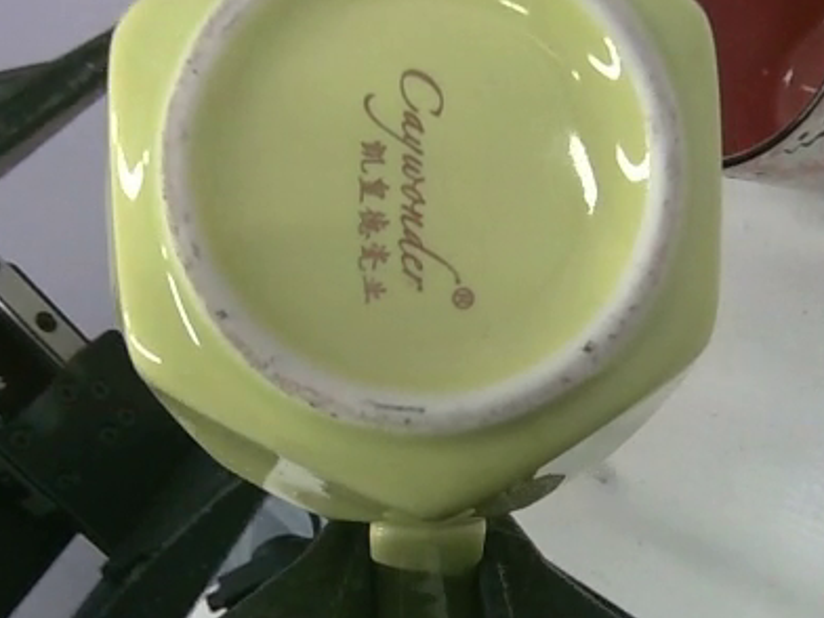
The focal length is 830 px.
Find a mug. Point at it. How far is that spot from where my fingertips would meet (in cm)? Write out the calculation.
Where the fingertips would meet: pixel (427, 509), depth: about 14.9 cm
Mug: pixel (417, 154), depth: about 9.3 cm
Ahead = object depth - fingertip depth = 9.3 - 14.9 = -5.6 cm
Right of the fingertips: about 0.0 cm
Down from the fingertips: about -4.7 cm
Distance = sqrt(ahead^2 + right^2 + down^2) = sqrt((-5.6)^2 + 0.0^2 + (-4.7)^2) = 7.3 cm
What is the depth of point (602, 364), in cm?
9.1
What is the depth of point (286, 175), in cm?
9.2
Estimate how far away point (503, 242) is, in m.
0.09
